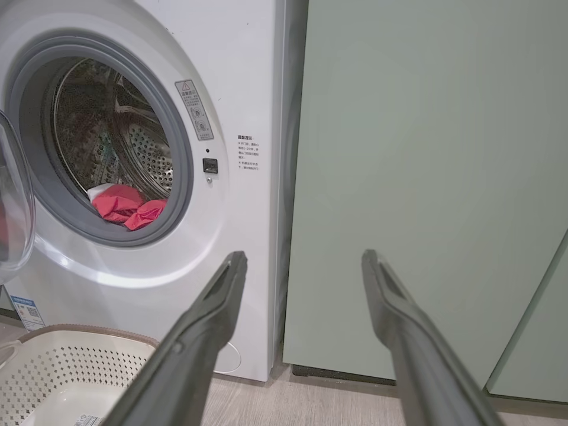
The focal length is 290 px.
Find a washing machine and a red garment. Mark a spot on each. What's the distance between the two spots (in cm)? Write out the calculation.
Washing machine: pixel (190, 125), depth ≈ 43.7 cm
Red garment: pixel (135, 220), depth ≈ 58.7 cm
Gap across the image ≈ 21.9 cm
Depth gap = 58.7 - 43.7 = 15.0 cm
Straight-line distance = √(gap across the image² + depth gap²) = √(21.9² + 15.0²) = 26.5 cm
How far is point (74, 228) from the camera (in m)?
0.556
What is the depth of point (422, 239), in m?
0.467
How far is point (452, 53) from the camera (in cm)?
35.4
